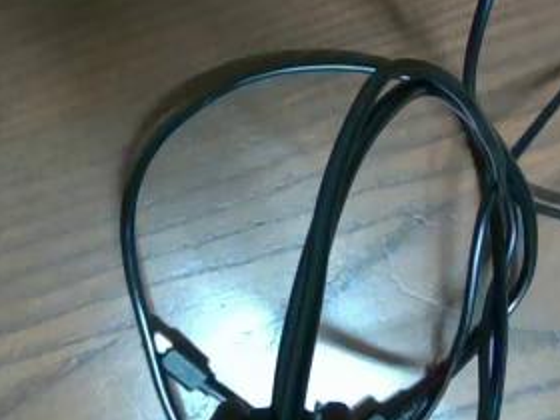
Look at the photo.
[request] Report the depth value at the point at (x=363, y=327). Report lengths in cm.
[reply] approximately 21.8 cm
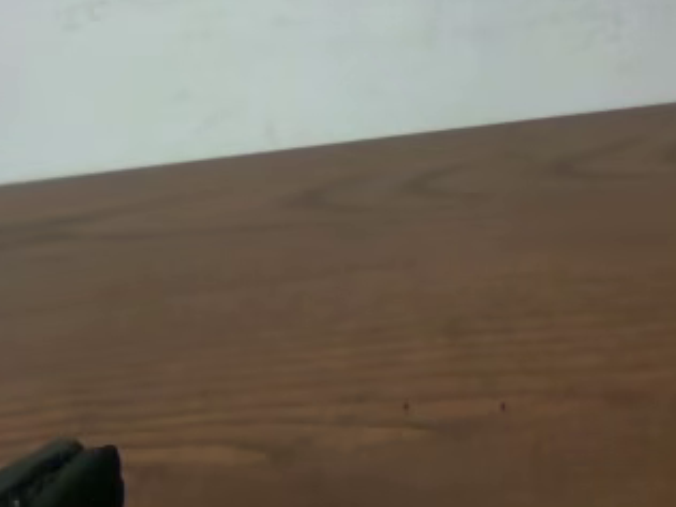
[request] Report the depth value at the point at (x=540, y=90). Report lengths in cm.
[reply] approximately 58.3 cm
